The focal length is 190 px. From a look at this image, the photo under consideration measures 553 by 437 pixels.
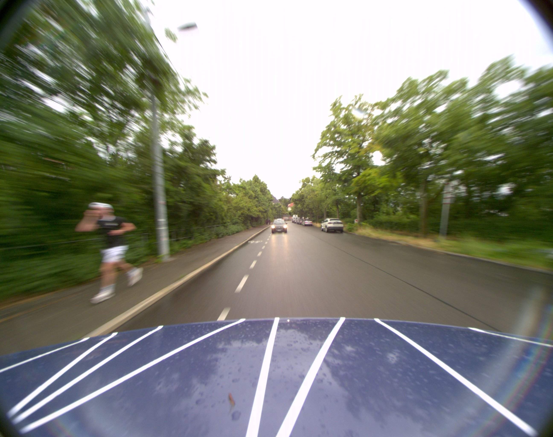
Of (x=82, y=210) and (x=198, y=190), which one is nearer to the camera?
(x=82, y=210)

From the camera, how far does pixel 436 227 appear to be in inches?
564

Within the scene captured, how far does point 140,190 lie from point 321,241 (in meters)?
10.7

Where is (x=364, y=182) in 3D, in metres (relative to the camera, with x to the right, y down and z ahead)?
(7.18, -3.16, 16.02)

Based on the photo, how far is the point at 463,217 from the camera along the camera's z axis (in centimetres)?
1444

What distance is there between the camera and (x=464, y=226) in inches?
464

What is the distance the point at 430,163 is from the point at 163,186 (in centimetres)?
1260

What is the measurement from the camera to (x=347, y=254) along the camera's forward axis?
8.68m

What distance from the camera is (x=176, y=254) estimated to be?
9060 millimetres

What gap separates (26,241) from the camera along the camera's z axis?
3.87 metres

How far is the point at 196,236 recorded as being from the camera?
11.8 metres

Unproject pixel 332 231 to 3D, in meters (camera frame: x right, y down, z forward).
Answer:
(6.64, 1.31, 23.31)

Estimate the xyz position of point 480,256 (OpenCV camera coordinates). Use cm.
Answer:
(720, 127, 688)

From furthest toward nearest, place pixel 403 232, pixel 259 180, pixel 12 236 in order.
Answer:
1. pixel 259 180
2. pixel 403 232
3. pixel 12 236

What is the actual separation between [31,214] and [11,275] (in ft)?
3.95

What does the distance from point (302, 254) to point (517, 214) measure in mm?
13849

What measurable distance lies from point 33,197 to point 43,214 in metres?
0.70

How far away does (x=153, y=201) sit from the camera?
790 centimetres

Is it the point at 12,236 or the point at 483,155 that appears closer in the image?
the point at 12,236

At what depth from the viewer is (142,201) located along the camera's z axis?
7.77 m

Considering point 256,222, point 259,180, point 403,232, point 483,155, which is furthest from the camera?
point 259,180

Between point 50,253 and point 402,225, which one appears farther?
point 402,225

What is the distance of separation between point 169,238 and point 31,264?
5.12 meters
